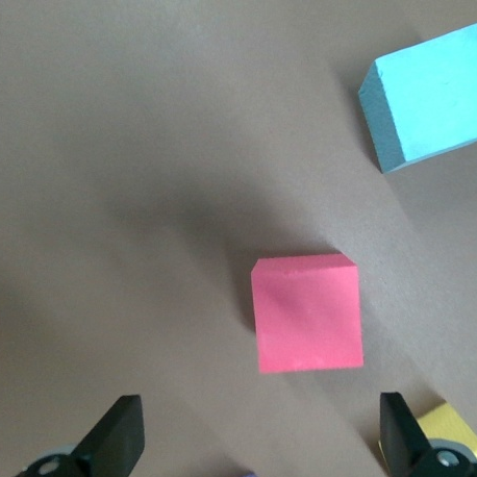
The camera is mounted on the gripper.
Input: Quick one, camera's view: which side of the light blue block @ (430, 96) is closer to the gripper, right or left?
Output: left
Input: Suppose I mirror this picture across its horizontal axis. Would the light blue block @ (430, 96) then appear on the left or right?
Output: right
